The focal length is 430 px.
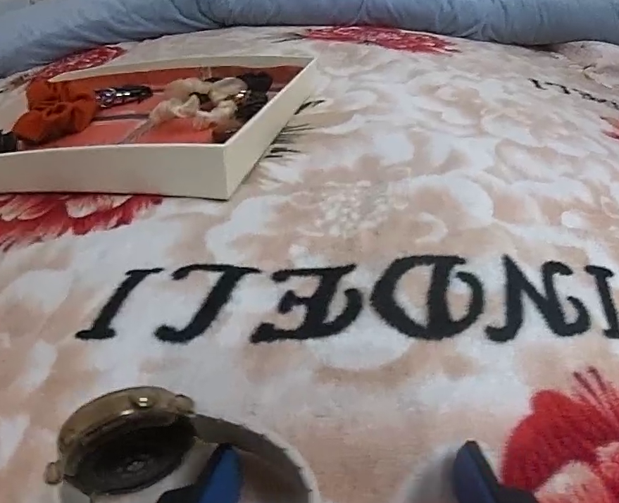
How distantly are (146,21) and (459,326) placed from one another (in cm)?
91.8

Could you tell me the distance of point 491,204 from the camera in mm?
234

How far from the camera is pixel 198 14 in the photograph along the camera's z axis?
791 millimetres

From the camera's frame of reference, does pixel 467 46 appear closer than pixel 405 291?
No

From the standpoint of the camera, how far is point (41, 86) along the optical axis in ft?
1.178

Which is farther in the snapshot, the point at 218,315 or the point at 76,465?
the point at 218,315

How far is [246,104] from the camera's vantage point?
13.85 inches

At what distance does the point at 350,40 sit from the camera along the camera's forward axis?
25.17 inches

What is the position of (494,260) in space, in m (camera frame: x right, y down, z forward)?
(0.087, 0.002, 0.193)

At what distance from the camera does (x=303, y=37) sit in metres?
0.690

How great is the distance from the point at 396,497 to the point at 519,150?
0.925 feet

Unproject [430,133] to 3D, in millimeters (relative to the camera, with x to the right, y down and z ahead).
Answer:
(90, -93, 317)

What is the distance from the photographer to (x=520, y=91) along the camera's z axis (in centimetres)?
45.1

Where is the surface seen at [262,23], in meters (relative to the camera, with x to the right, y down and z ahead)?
(-0.102, -0.470, 0.799)

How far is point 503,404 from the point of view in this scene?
0.128 m

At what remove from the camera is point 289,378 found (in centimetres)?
14.6

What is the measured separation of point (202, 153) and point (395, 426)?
0.176m

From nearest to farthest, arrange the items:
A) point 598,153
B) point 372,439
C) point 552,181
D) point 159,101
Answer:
point 372,439 → point 552,181 → point 598,153 → point 159,101

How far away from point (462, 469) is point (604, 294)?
0.437 ft

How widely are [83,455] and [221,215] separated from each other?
159 millimetres

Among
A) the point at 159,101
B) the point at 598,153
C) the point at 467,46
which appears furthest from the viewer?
the point at 467,46

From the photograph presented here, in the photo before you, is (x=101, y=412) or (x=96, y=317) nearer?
(x=101, y=412)

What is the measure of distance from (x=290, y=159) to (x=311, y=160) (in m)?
0.015
